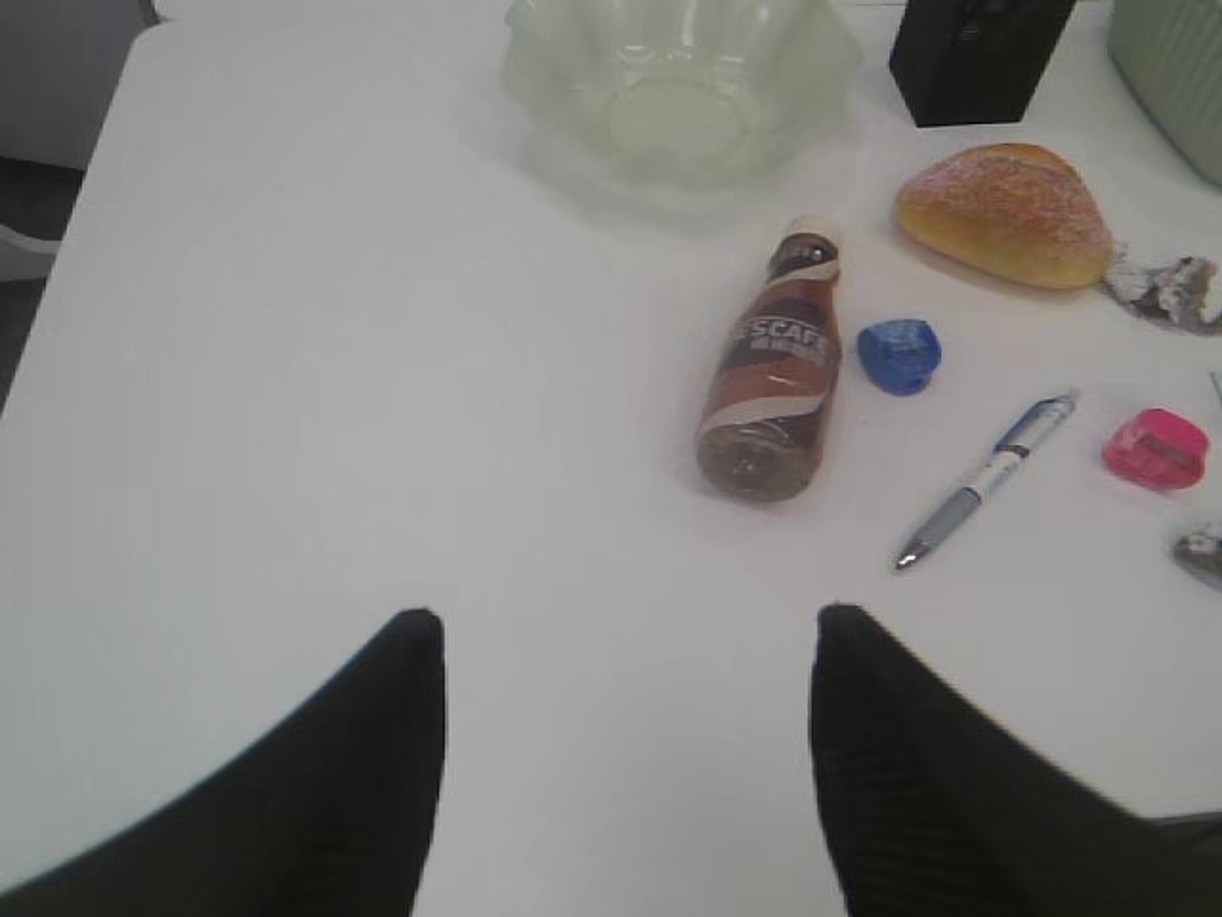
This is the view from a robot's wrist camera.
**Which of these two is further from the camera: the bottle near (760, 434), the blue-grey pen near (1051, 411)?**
The blue-grey pen, I'd say.

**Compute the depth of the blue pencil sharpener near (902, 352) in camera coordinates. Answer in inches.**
I'd say 18.9 in.

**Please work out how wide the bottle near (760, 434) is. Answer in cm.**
It measures about 5.3 cm.

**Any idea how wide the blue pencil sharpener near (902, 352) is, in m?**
It measures about 0.038 m.

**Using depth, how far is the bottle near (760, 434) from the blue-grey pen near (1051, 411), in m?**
About 0.171 m, straight-line.

